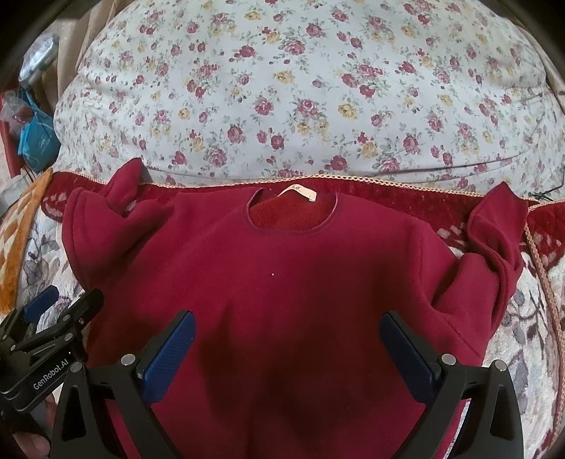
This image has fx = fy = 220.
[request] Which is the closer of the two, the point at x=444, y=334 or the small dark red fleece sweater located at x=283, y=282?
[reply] The point at x=444, y=334
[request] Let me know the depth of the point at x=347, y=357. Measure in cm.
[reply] 12.4 centimetres
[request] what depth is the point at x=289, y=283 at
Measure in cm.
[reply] 17.1 centimetres
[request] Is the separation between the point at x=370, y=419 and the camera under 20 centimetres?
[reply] Yes
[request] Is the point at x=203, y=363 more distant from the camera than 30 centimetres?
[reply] No
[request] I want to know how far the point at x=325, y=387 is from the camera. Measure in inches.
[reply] 4.4 inches
